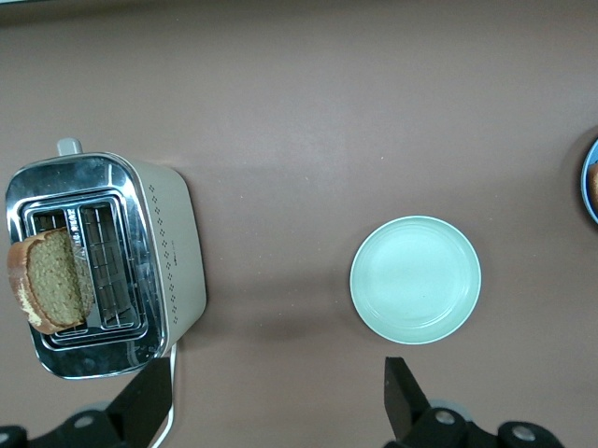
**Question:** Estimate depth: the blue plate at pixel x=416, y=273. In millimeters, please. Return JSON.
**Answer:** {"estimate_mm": 563}

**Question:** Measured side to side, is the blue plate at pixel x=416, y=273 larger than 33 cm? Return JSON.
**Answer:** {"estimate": false}

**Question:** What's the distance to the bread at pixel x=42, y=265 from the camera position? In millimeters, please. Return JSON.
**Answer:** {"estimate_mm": 361}

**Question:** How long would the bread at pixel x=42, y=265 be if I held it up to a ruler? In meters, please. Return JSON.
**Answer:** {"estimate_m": 0.099}

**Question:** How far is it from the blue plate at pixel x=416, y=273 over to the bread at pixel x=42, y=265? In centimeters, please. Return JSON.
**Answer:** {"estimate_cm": 48.5}

